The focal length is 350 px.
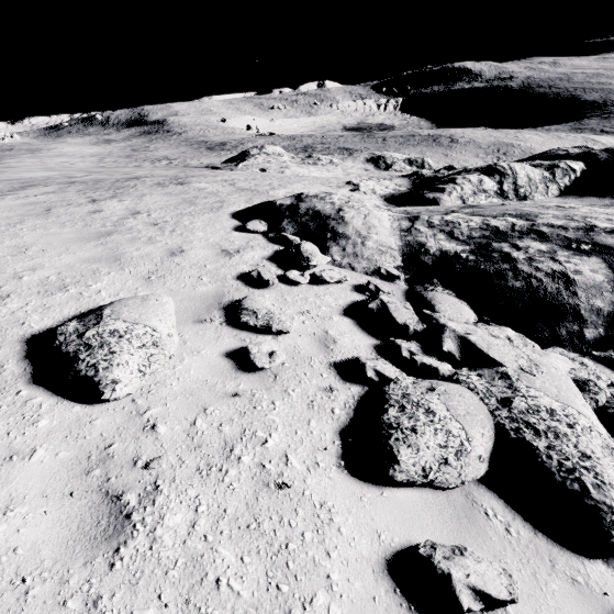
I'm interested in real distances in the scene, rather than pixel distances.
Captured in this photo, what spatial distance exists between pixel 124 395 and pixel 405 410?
307 cm

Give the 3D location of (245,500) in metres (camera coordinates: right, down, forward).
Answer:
(-0.53, 1.65, 3.12)

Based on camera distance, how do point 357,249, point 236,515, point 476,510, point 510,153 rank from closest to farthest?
1. point 236,515
2. point 476,510
3. point 357,249
4. point 510,153

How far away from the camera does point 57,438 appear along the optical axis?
334cm

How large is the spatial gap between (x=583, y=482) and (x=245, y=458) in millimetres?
3292

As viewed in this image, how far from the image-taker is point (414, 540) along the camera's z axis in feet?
10.0

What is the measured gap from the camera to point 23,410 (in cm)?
356

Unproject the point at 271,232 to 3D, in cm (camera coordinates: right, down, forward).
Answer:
(-96, -206, 954)

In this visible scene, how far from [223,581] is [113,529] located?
0.92 metres

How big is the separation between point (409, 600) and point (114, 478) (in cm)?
252

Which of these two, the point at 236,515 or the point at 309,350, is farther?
the point at 309,350

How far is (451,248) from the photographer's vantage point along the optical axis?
346 inches

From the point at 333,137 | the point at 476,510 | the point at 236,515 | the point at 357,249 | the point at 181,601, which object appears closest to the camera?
the point at 181,601

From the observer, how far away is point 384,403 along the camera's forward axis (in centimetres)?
417

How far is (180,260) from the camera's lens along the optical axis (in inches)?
283

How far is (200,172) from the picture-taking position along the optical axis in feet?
79.4

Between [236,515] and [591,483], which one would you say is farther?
[591,483]

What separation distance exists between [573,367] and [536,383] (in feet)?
4.79

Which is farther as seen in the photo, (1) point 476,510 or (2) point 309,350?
(2) point 309,350

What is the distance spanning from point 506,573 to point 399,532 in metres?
0.82

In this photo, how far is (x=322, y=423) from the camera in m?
4.01

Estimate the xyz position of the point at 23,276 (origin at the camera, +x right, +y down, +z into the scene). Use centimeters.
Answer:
(-465, -52, 584)

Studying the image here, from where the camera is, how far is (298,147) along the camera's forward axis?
2277 inches
